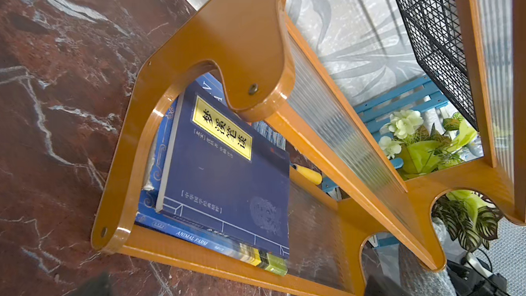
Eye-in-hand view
Query: Estimate how far the yellow label @ (208, 117) sits to the left or right of the gripper tips.
Result: 1.2 in to the left.
Query: Which way is the bookshelf @ (279, 87) from the gripper, left or right?
Result: Right.
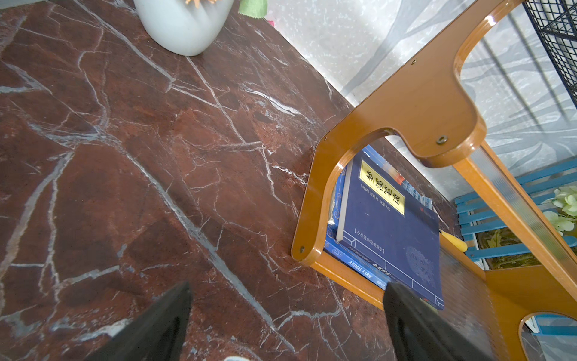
Query: Estimate how far the dark blue book @ (387, 229) sits to the left or right of the gripper tips.
Result: 4.9 in to the right.
Query: Which way is the yellow label @ (369, 176) from the gripper, left or right?
Result: Right.
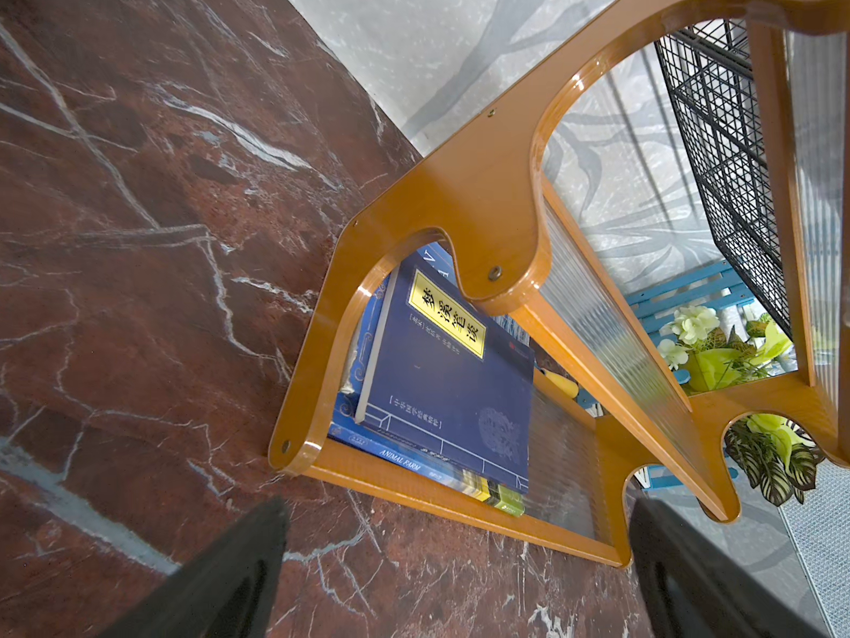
Query: Estimate how far the dark blue book @ (447, 381) sits to the left or right of the gripper tips.
Result: 0.3 in to the left.
Query: Which way is the yellow label @ (429, 299) from the gripper, left or right?
Result: Left.
